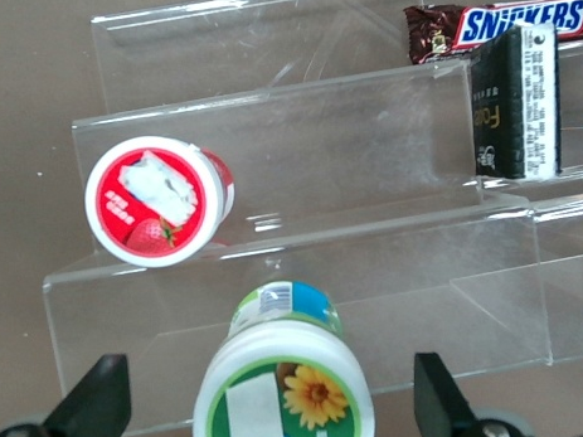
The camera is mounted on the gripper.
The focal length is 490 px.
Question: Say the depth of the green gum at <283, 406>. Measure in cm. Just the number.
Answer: 14.3

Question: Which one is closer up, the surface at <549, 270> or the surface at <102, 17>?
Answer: surface at <549, 270>

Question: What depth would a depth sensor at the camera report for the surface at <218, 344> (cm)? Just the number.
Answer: 23.2

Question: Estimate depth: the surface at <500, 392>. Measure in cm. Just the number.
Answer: 39.2

